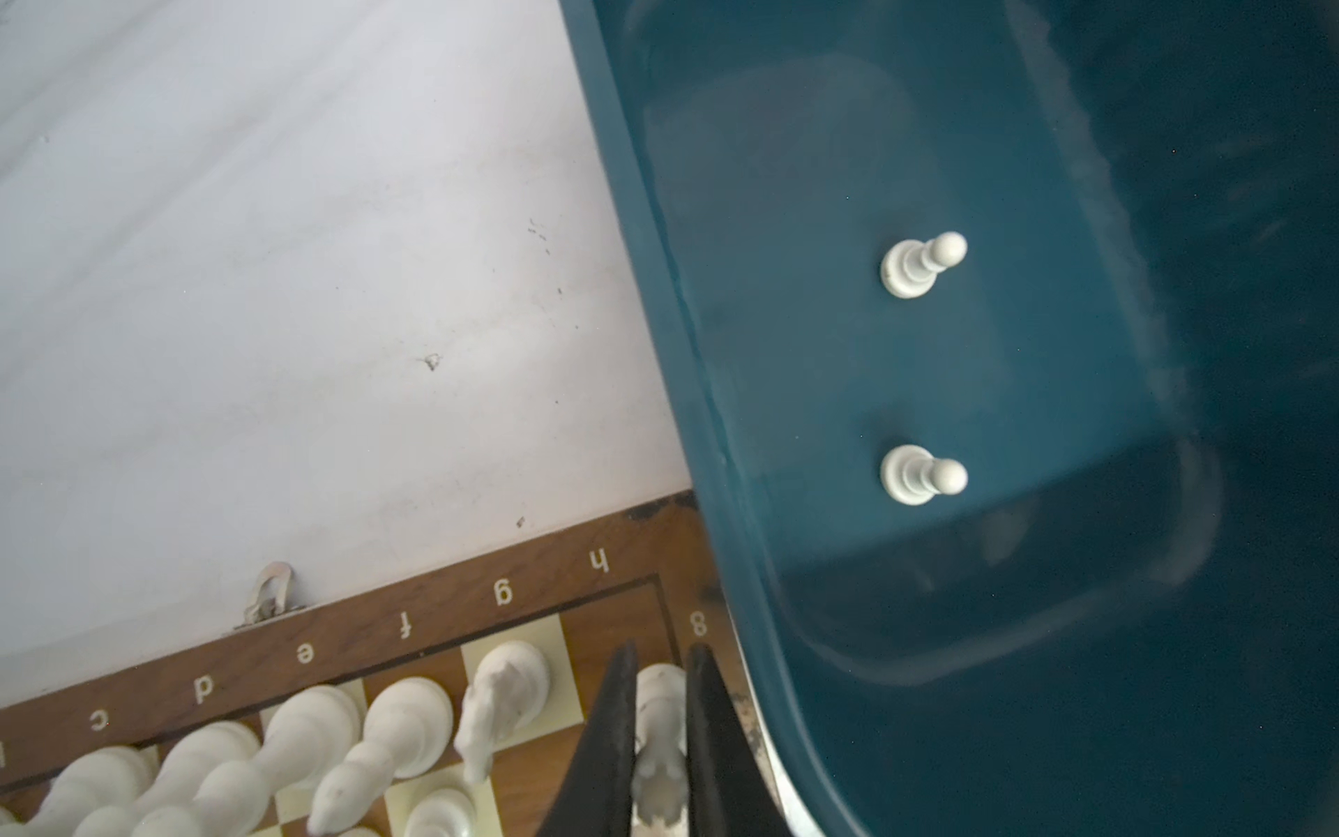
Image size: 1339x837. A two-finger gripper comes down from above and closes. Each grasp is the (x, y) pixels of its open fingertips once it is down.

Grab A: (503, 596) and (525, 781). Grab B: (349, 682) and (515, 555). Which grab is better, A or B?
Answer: A

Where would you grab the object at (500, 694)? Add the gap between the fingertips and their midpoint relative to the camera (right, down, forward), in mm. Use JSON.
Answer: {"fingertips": [[444, 735], [575, 649]], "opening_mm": 35, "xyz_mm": [-36, 63, 111]}

